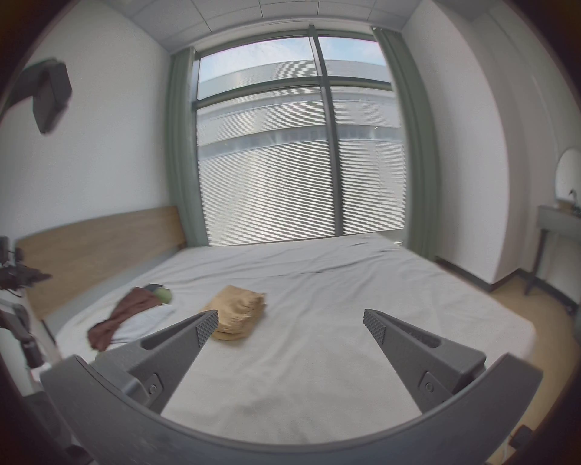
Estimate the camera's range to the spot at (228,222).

157.3 cm

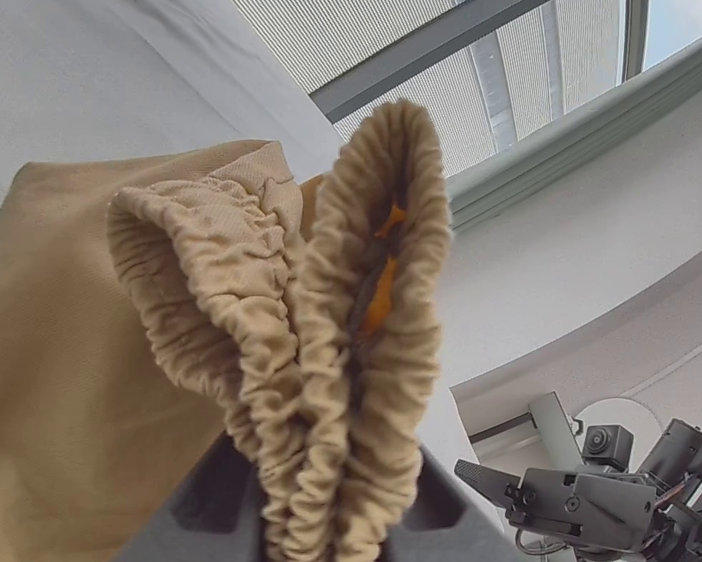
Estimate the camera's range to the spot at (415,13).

115.8 cm

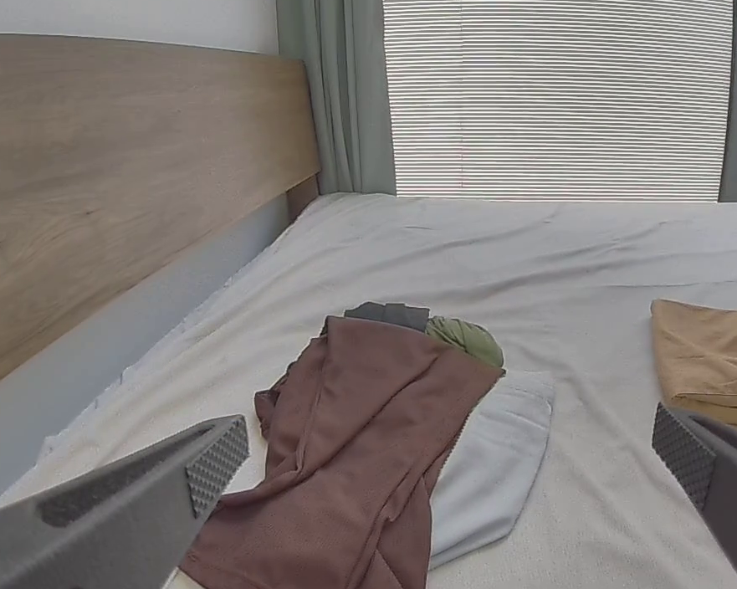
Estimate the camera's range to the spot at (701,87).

118.8 cm

